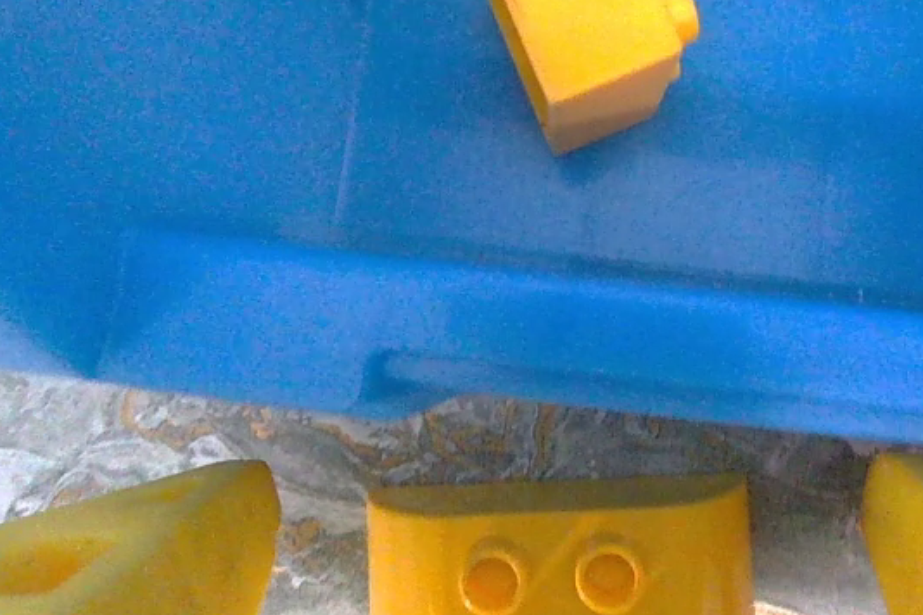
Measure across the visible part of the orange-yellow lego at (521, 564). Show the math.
Real size ~ 5.9 cm
Edges: (369, 564), (749, 564)
Size in pixels = 749 - 369 = 380 px
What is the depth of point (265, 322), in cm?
6.4
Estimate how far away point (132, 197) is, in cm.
6.9
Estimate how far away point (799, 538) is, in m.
0.113
